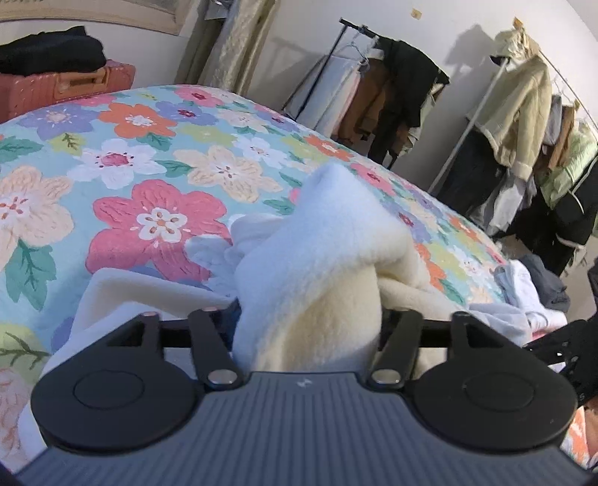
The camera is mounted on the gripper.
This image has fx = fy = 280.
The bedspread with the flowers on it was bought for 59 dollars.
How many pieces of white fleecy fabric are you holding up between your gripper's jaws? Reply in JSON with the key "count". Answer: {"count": 1}
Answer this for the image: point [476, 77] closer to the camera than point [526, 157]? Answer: no
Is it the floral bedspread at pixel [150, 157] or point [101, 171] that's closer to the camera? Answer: point [101, 171]
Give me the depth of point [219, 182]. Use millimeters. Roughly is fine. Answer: 391 millimeters
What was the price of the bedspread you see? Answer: The bedspread cost 59 dollars.
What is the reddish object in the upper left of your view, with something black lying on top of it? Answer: A red suitcase
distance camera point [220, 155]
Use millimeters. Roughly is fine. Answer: 466 millimeters
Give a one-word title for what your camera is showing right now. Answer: Laundry
